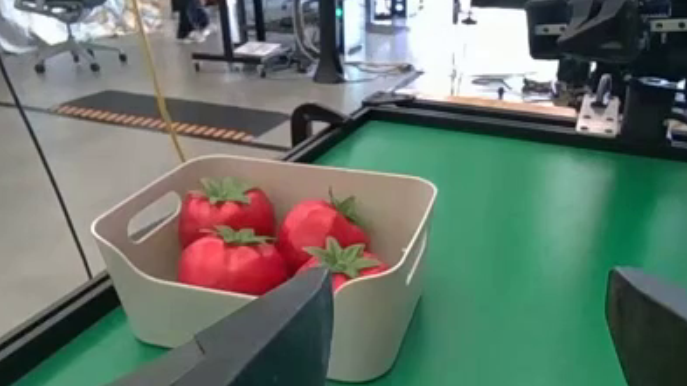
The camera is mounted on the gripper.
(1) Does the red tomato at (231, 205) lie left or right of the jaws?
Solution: left
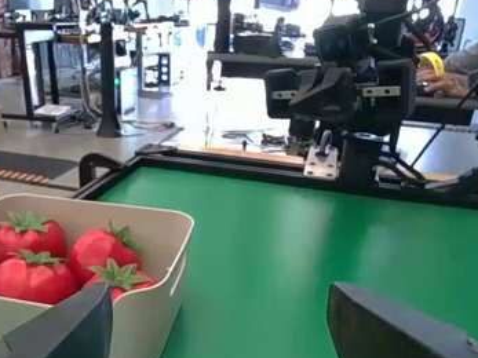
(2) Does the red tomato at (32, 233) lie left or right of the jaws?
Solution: left
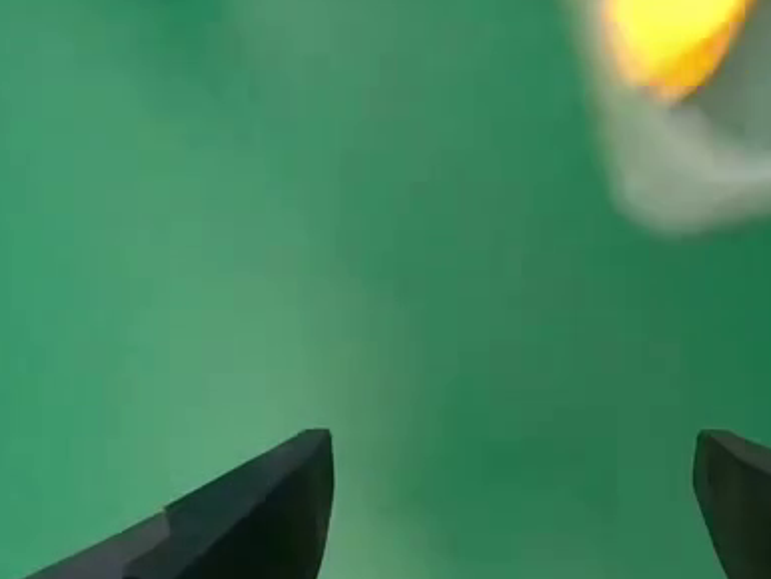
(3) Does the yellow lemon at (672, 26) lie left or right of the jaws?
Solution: right
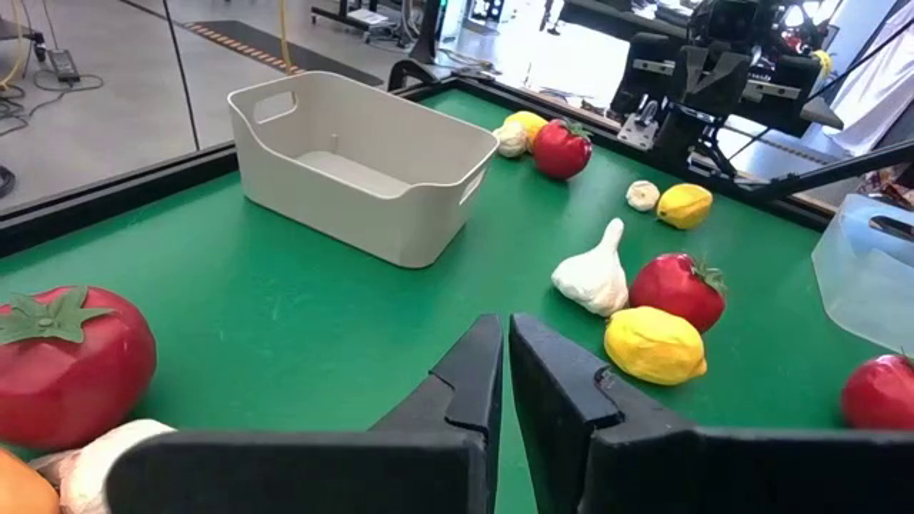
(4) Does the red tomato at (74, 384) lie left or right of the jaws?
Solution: left
